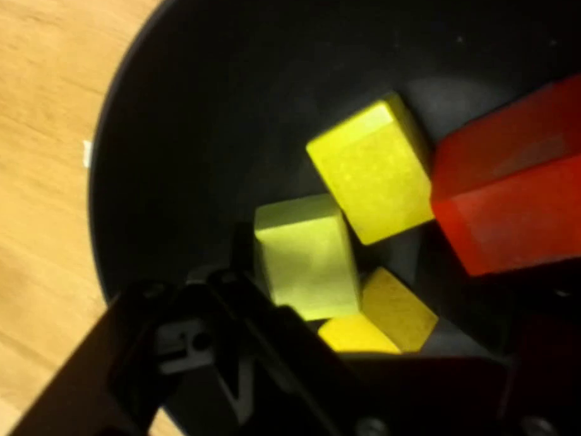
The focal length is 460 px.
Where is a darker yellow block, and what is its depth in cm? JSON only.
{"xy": [400, 310], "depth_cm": 16.4}
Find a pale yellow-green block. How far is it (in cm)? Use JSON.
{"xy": [307, 266], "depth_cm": 15.3}
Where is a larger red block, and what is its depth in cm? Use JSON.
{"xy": [540, 177], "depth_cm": 10.2}
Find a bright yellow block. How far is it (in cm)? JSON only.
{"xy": [373, 171], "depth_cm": 13.8}
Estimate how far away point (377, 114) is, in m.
0.131
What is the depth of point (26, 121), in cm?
22.2
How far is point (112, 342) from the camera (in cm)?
9.6
